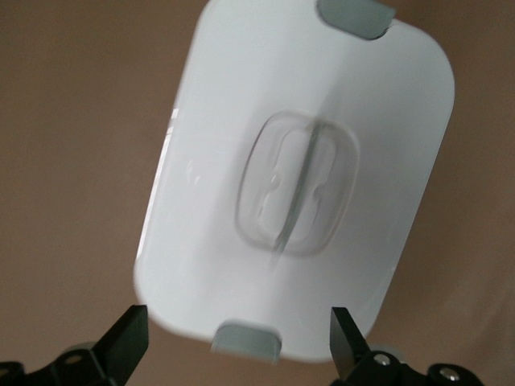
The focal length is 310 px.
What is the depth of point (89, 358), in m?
0.105
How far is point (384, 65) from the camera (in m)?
0.267
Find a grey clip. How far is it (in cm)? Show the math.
Location: (248, 342)
Opposite edges: (215, 335), (280, 347)
Size in pixels = √((280 - 215)² + (347 - 335)²) = 66 px
Real size ≈ 6.5 cm
Distance = focal length × real size / size in pixels = 310 × 6.5 / 66 = 30.5 cm
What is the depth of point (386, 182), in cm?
28.5
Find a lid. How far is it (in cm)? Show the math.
Location: (210, 185)
Opposite edges: (165, 138), (416, 210)
Size in pixels = √((416 - 165)² + (210 - 138)²) = 261 px
Real size ≈ 23.6 cm
Distance = focal length × real size / size in pixels = 310 × 23.6 / 261 = 28.0 cm
